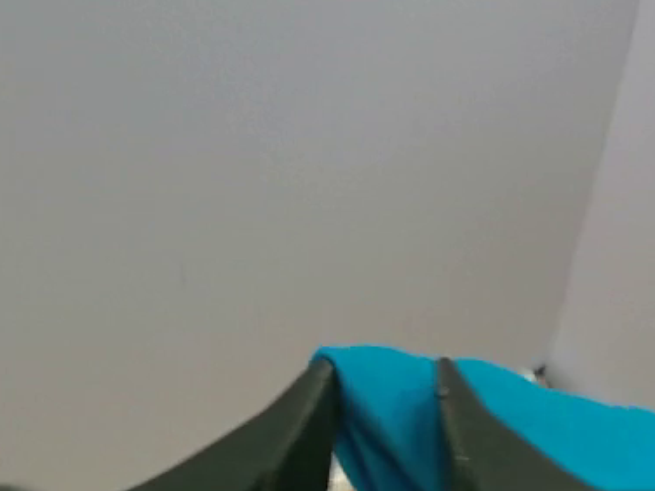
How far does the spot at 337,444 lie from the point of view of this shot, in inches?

Approximately 5.3in.

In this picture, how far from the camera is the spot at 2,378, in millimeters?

That's 527mm.

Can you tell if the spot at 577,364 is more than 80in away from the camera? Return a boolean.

False

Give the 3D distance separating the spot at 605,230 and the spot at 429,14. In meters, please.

About 0.425m, straight-line.

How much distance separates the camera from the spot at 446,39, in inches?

That's 24.0in.

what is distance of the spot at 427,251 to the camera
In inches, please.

It's 28.8in away.

